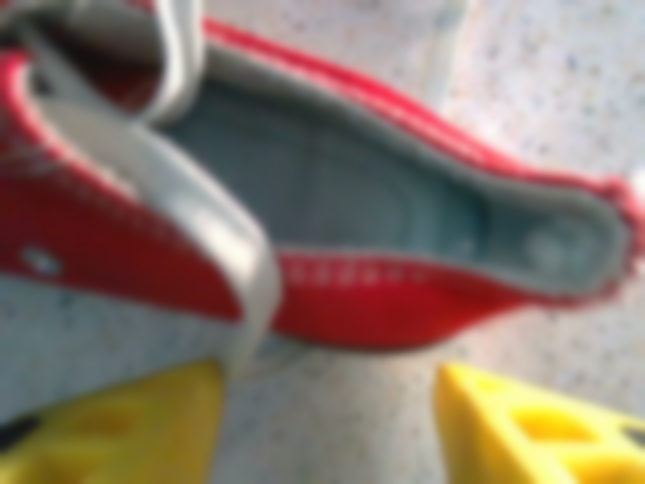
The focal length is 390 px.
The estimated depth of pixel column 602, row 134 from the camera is 13.5 cm.
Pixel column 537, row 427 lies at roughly 7.1 cm from the camera.
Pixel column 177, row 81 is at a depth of 6.6 cm.
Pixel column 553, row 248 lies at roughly 6.1 cm from the camera.
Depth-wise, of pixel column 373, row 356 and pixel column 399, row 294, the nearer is pixel column 399, row 294.
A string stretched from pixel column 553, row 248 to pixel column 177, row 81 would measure 6.7 cm.
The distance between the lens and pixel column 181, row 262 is 6.9 cm.
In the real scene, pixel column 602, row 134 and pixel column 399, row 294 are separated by 11.7 cm, point to point.
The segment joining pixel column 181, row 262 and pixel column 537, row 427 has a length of 7.1 cm.
